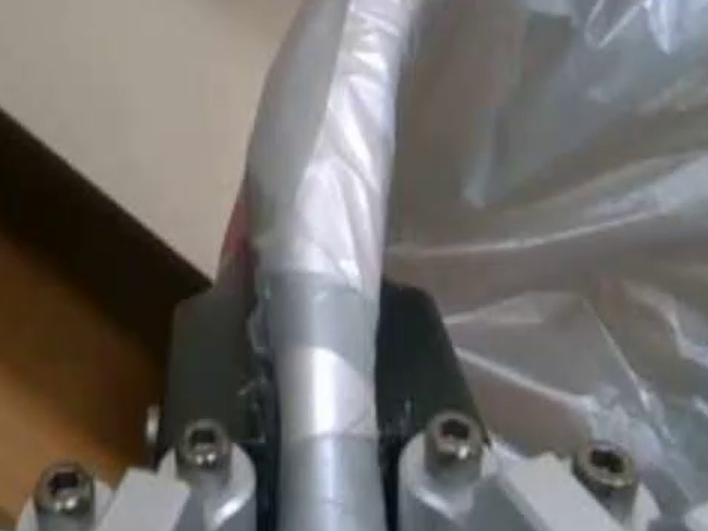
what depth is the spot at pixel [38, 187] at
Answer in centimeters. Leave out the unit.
68.5

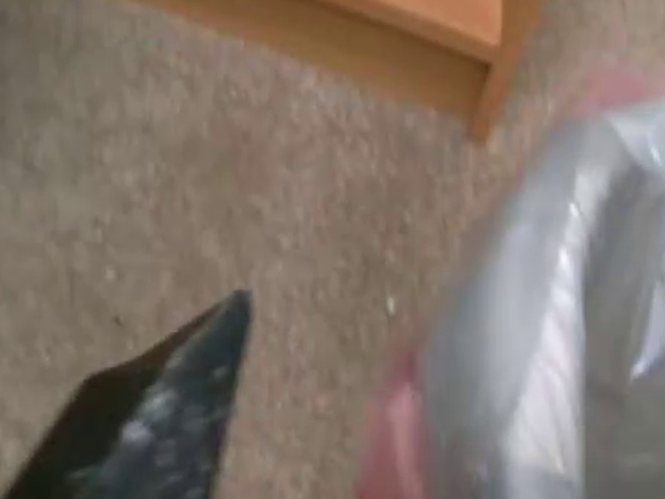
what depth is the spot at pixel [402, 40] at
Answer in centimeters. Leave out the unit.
48.0

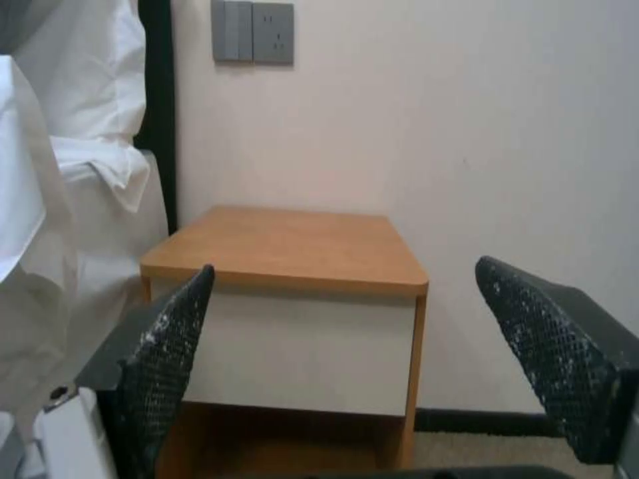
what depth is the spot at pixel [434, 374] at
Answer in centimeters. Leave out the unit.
86.0

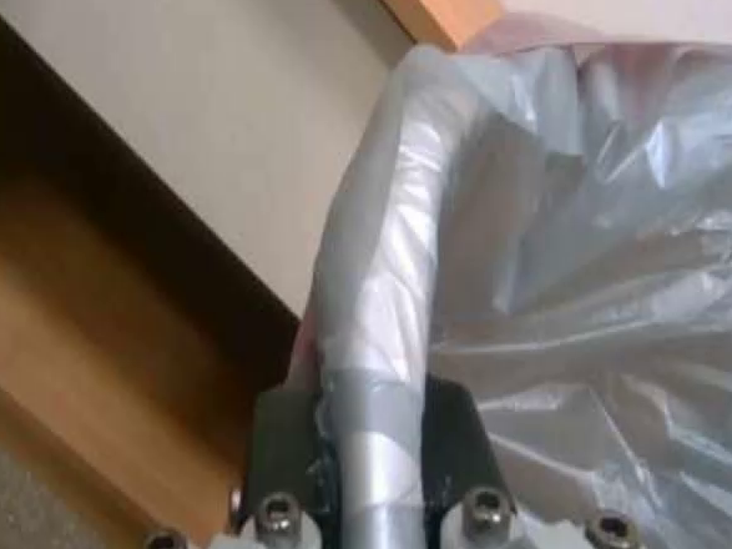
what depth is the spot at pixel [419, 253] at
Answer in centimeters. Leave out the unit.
13.2

